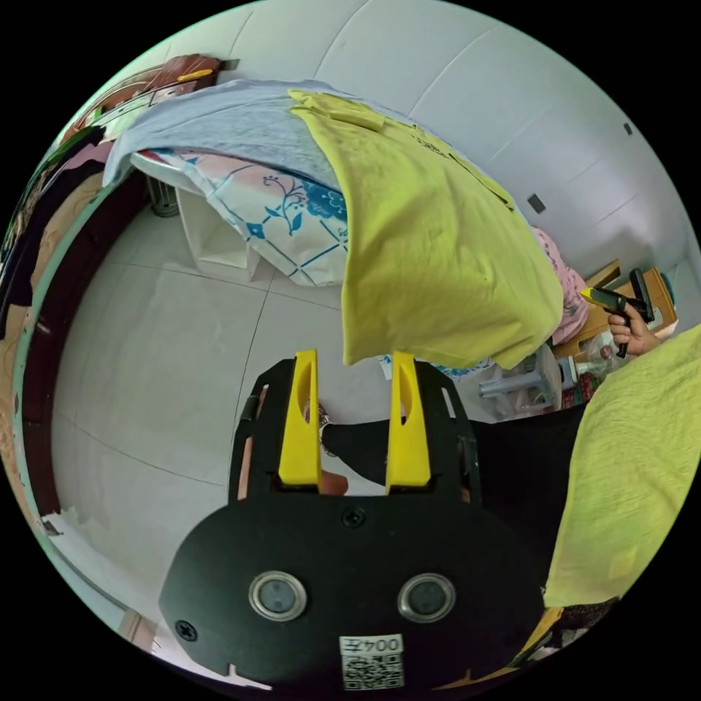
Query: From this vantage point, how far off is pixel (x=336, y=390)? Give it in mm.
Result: 945 millimeters
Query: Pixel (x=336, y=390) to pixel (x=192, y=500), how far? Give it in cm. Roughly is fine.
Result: 83 centimeters
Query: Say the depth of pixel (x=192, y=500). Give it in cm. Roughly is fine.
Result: 56 centimeters
